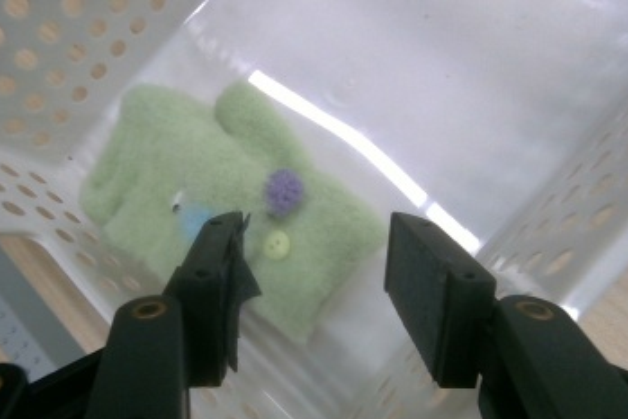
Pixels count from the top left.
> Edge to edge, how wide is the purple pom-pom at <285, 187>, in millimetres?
Around 16mm across.
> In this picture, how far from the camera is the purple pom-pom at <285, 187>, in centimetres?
Around 16.4cm.
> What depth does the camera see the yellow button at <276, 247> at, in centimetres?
It's 16.2cm away.
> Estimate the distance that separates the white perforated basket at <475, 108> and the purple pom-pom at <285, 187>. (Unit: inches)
About 3.9in apart.
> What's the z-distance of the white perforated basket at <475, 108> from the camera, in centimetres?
I'd say 18.1cm.
